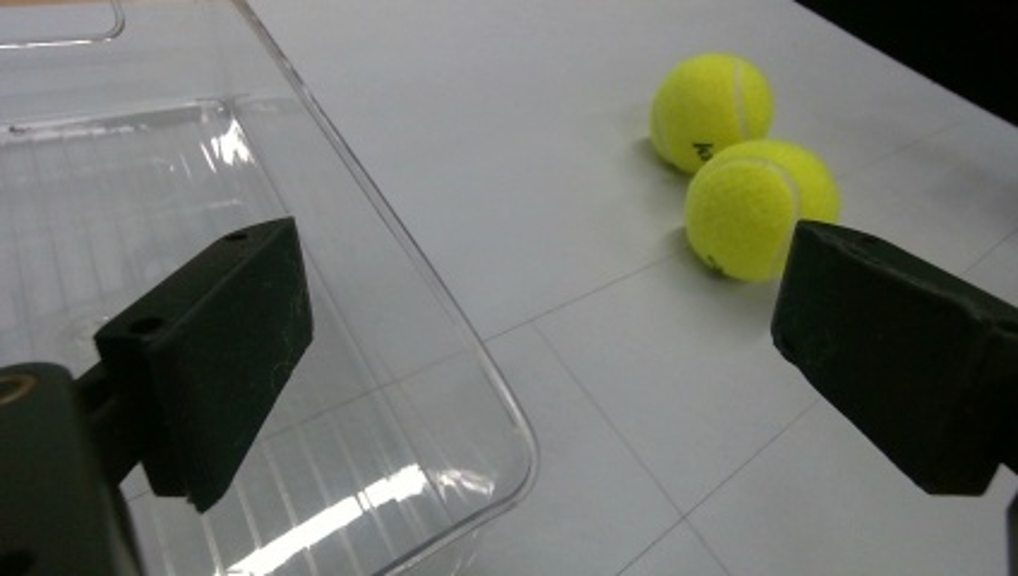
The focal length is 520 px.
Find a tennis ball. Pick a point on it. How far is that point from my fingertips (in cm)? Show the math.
Where the fingertips would meet: at (531, 265), depth ≈ 10.8 cm
Tennis ball: at (764, 186), depth ≈ 21.9 cm
Ahead = object depth - fingertip depth = 21.9 - 10.8 = 11.1 cm
Right of the fingertips ≈ 10.3 cm
Down from the fingertips ≈ -3.9 cm
Straight-line distance = √(ahead² + right² + down²) = √(11.1² + 10.3² + (-3.9)²) = 15.6 cm
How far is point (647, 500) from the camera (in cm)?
17.9
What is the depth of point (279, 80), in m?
0.173
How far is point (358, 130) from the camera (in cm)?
27.4
